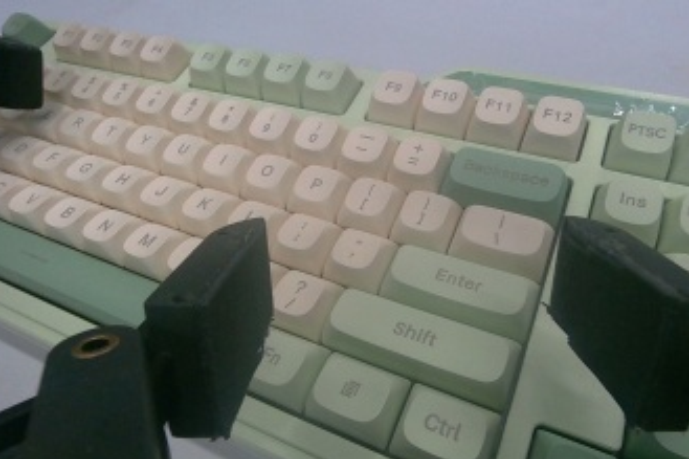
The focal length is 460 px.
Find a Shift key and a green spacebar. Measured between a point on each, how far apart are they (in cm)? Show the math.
Shift key: pixel (428, 348), depth ≈ 11.4 cm
Green spacebar: pixel (101, 292), depth ≈ 13.8 cm
Offset across the image ≈ 9.7 cm
Depth offset = 13.8 - 11.4 = 2.4 cm
Straight-line distance = sqrt(offset across the image^2 + depth offset^2) = sqrt(9.7^2 + 2.4^2) = 10.0 cm
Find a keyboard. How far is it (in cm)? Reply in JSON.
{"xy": [426, 399], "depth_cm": 10.8}
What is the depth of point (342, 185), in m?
0.148
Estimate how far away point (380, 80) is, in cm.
16.5
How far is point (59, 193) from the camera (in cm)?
16.6
